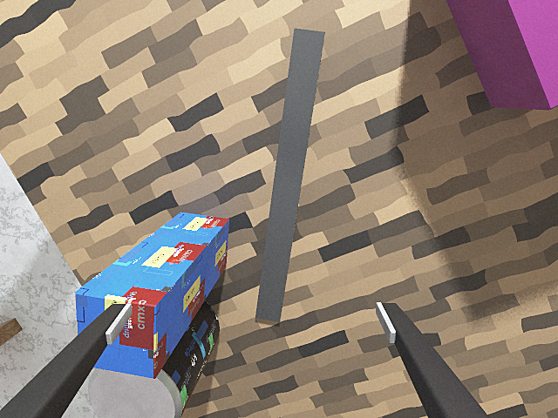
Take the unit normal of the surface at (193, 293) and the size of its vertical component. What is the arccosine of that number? Around 90°.
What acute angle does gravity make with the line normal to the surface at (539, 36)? Around 0°.
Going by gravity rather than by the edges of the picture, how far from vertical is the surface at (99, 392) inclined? Around 90°.
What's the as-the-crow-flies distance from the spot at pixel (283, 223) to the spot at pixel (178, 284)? Around 0.13 m.
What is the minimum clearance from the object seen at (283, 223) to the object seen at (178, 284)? Around 0.03 m.
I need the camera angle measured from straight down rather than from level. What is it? Around 17°.
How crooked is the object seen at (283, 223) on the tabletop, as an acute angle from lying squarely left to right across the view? Around 82°.
